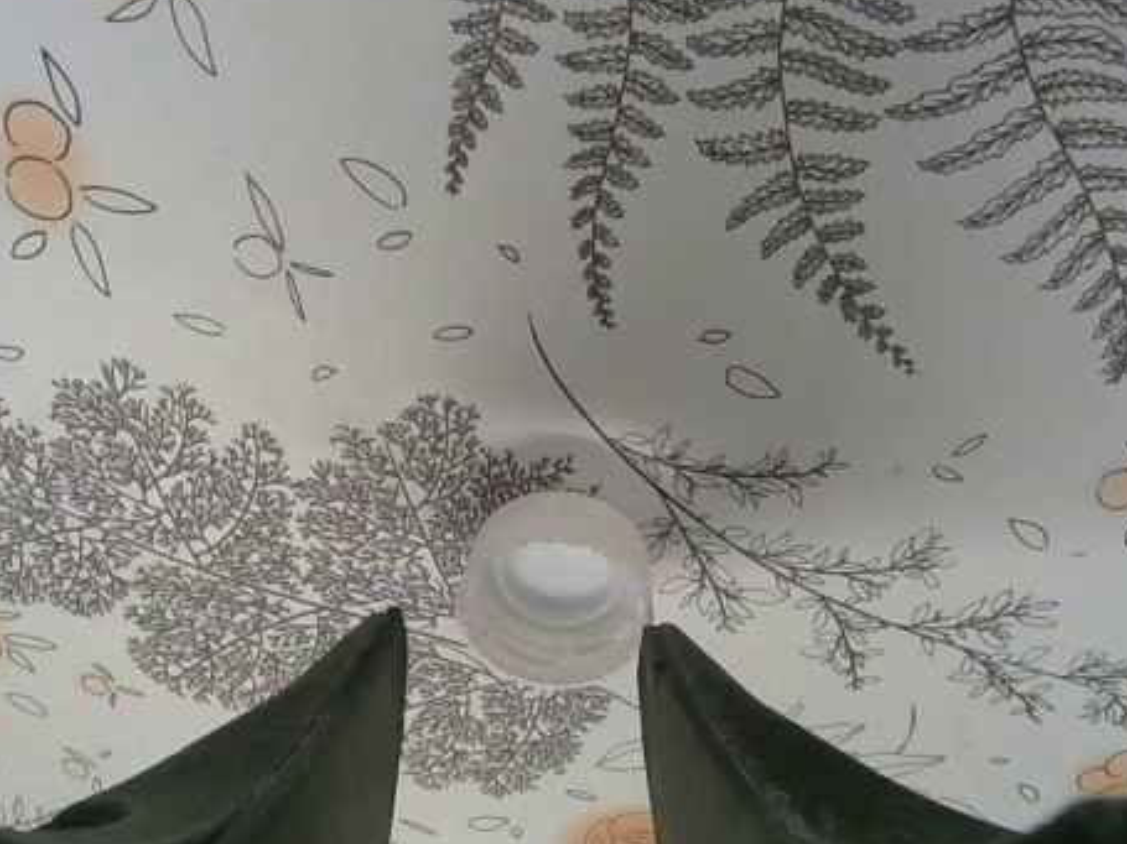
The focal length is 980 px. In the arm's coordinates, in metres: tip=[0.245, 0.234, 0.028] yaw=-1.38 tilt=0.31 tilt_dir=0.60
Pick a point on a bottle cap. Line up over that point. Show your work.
Bottle cap: at (548, 582)
Spot straight below the gripper: (528, 603)
Gap right in the picture ≈ 0.004 m
Gap up in the picture ≈ 0.002 m
Picture right, in the arm's axes = (cos(yaw), sin(yaw)) = (cos(-1.38), sin(-1.38)) = (0.190, -0.982)
Picture up, in the arm's axes = (-sin(yaw), cos(yaw)) = (0.982, 0.190)
Move = gap right × picture right + gap up × picture up = 0.004 × (0.190, -0.982) + 0.002 × (0.982, 0.190) = (0.003, -0.004) m
Target = tip + move = (0.245, 0.234) + (0.003, -0.004) = (0.248, 0.230) m
Distance to move = √(0.003² + (-0.004)²) = 0.005 m
Lined up already (within 0.02 m)? 0.005 < 0.02, so yes
